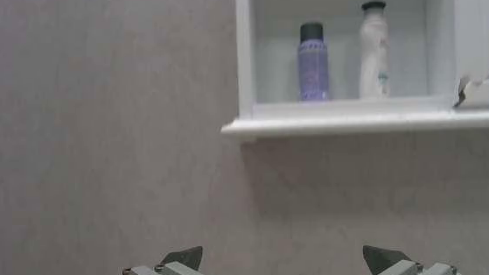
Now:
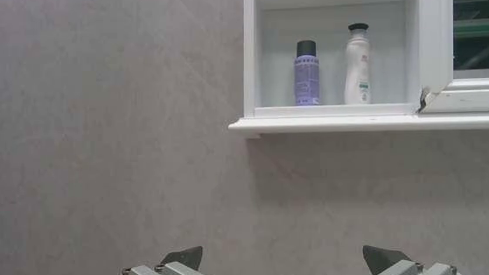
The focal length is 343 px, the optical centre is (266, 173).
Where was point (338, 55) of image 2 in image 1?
[350, 39]
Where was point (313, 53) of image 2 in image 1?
[320, 38]
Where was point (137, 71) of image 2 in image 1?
[108, 64]
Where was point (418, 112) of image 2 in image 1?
[455, 107]
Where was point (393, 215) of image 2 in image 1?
[416, 228]
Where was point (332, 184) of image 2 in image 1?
[345, 193]
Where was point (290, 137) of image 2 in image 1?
[294, 139]
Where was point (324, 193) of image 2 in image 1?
[336, 205]
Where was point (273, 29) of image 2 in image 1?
[270, 11]
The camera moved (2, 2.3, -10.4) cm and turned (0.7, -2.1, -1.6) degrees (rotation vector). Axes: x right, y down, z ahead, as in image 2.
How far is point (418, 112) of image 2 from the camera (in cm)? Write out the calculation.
Match in image 1: (455, 107)
Lens distortion: small
With the camera's turn undone = (455, 107) rotated by (-0.7, 2.1, 1.6) degrees = (473, 116)
Parallax in x = 473 - 418 = 55 px
Pixels from centre = 473 - 266 = 207 px
Depth = (focal length · move right - pixels from centre · move ahead) / parallax = (343 · 2 - 207 · (-10.4)) / 55 = (686 - (-2152.8)) / 55 = 2838.8 / 55 = 51.6 cm
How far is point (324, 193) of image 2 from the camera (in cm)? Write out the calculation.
Match in image 1: (336, 205)
Lens distortion: small
With the camera's turn undone = (336, 205) rotated by (-0.7, 2.1, 1.6) degrees = (348, 212)
Parallax in x = 348 - 324 = 24 px
Pixels from centre = 348 - 266 = 82 px
Depth = (focal length · move right - pixels from centre · move ahead) / parallax = (343 · 2 - 82 · (-10.4)) / 24 = (686 - (-852.8)) / 24 = 1538.8 / 24 = 64.1 cm
